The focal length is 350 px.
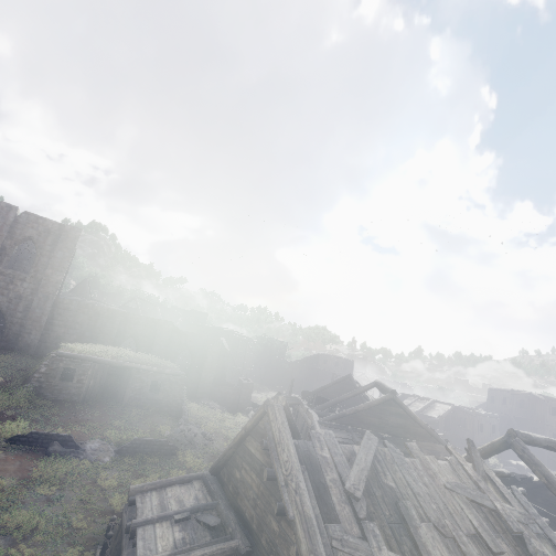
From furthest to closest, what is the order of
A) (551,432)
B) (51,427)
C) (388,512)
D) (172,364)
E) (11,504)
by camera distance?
(551,432)
(172,364)
(51,427)
(11,504)
(388,512)

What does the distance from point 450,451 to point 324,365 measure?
6153 centimetres

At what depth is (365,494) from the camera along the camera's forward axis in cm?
807

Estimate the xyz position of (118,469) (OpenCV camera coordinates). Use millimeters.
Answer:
(-7634, 9213, 17454)

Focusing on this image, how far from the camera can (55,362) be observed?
22578 millimetres

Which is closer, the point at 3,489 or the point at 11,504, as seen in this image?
the point at 11,504

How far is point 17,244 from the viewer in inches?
1136

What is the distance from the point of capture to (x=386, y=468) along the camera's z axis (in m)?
9.04

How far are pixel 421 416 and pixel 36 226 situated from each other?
148 ft

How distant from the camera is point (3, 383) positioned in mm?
22475

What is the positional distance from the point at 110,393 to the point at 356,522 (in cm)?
2236

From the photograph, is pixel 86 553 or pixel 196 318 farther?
pixel 196 318

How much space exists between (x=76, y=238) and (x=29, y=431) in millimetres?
17367

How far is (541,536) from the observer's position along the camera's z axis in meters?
8.83

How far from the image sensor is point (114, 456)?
1840 centimetres

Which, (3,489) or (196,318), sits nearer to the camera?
(3,489)

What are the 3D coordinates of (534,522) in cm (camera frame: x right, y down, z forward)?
(664, 632, 912)

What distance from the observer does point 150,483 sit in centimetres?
1176

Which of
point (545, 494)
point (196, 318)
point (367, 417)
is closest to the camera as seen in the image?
point (545, 494)

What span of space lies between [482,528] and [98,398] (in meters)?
23.0

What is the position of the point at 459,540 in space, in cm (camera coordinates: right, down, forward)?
(400, 576, 781)

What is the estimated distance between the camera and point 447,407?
38547 millimetres

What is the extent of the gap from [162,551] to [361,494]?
478cm
